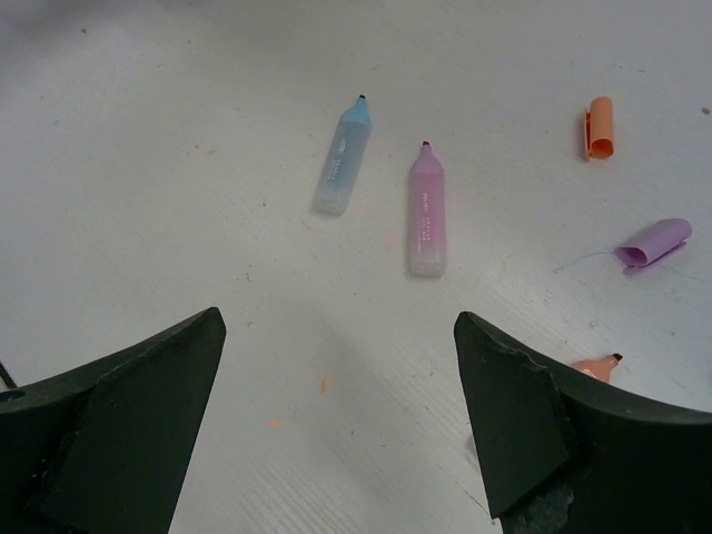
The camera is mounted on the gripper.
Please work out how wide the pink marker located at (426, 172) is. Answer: 2.3 cm
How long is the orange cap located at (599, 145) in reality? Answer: 4.3 cm
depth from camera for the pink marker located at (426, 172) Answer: 30.7 cm
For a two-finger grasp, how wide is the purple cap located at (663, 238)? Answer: 2.2 cm
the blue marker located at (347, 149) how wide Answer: 2.4 cm
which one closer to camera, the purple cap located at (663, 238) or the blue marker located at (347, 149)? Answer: the purple cap
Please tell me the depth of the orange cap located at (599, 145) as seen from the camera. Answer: 31.0 cm
